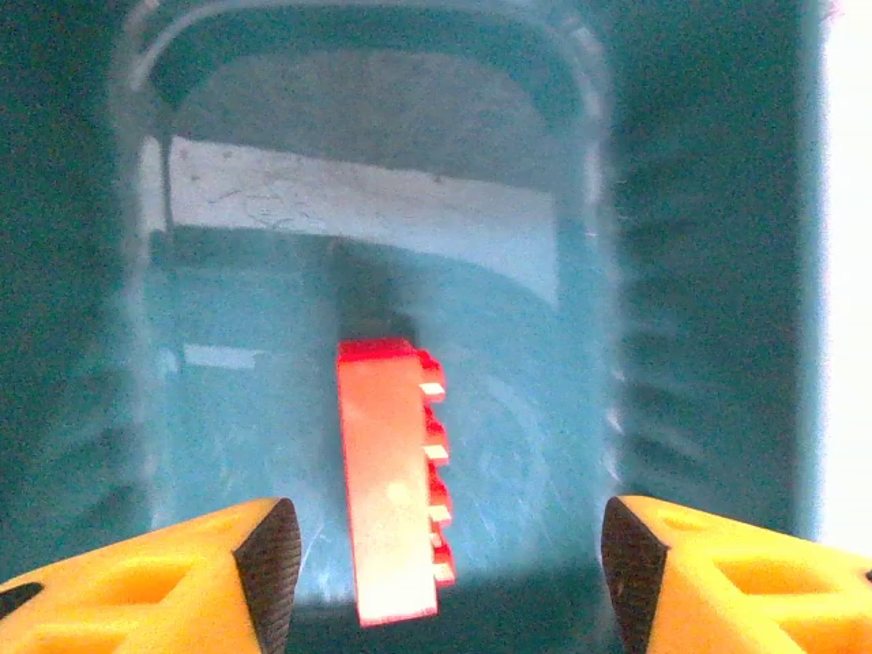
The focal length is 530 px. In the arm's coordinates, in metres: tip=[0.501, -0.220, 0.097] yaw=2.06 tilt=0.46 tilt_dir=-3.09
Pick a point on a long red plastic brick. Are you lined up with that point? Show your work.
Long red plastic brick: pixel (393, 477)
Where the gripper would land: (423, 471)
Offset right in the picture ≈ -0.007 m
Offset up in the picture ≈ -0.001 m
Picture right, in the arm's axes = (cos(yaw), sin(yaw)) = (cos(2.06), sin(2.06)) = (-0.470, 0.883)
Picture up, in the arm's axes = (-sin(yaw), cos(yaw)) = (-0.883, -0.470)
Move = offset right × picture right + offset up × picture up = -0.007 × (-0.470, 0.883) + (-0.001) × (-0.883, -0.470) = (0.004, -0.006) m
New position = tip + move = (0.501, -0.220) + (0.004, -0.006) = (0.505, -0.226) m
Distance to move = √(0.004² + (-0.006)²) = 0.007 m
Lined up (within 0.02 m)? 0.007 < 0.02, so yes
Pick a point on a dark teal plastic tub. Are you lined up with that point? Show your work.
Dark teal plastic tub: pixel (681, 341)
Where the gripper would land: (423, 471)
Offset right in the picture ≈ 0.068 m
Offset up in the picture ≈ 0.028 m
Picture right, in the arm's axes = (cos(yaw), sin(yaw)) = (cos(2.06), sin(2.06)) = (-0.470, 0.883)
Picture up, in the arm's axes = (-sin(yaw), cos(yaw)) = (-0.883, -0.470)
Move = offset right × picture right + offset up × picture up = 0.068 × (-0.470, 0.883) + 0.028 × (-0.883, -0.470) = (-0.057, 0.047) m
New position = tip + move = (0.501, -0.220) + (-0.057, 0.047) = (0.444, -0.173) m
Distance to move = √((-0.057)² + 0.047²) = 0.074 m
Lined up (within 0.02 m)? 0.074 ≥ 0.02, so no
